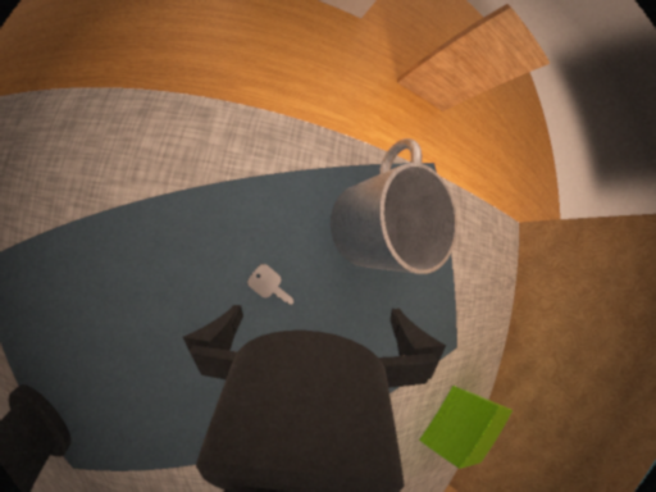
The box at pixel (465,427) is positioned to the gripper's right.
Moving straight along its axis, the tool tip reaches the level of the key after 1.9 inches.
With respect to the gripper tips, the lateral displacement of the mug is 3.4 inches to the right.
In the gripper frame, the vertical correction needed to align with point (433,253) is 0.6 inches up.
The side offset from the fingertips to point (332,258) works out to 0.4 inches to the right.
Looking down the gripper's axis, the fingertips are behind the mug by 4.5 inches.
